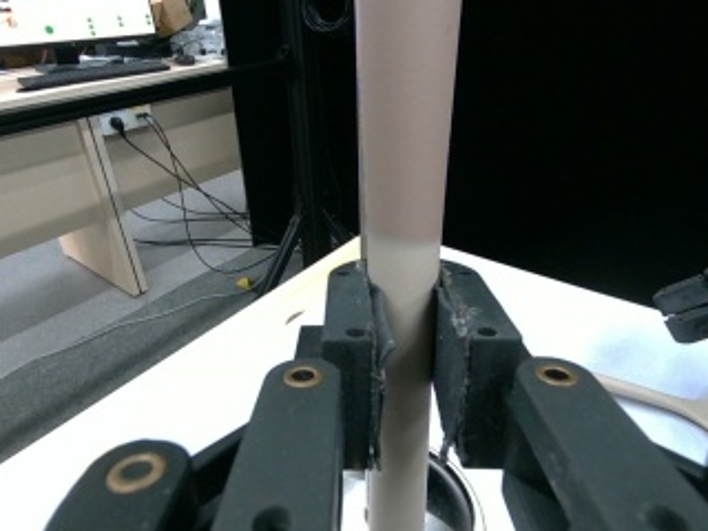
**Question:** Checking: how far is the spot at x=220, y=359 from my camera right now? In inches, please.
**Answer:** 20.9 inches

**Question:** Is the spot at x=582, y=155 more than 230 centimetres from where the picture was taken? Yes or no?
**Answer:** no

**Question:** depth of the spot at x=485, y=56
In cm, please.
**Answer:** 112.0 centimetres

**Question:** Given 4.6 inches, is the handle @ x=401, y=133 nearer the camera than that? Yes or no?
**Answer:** yes

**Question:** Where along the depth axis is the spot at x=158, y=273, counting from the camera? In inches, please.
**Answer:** 79.5 inches

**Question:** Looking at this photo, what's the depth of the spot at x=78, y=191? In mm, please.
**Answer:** 1581 millimetres

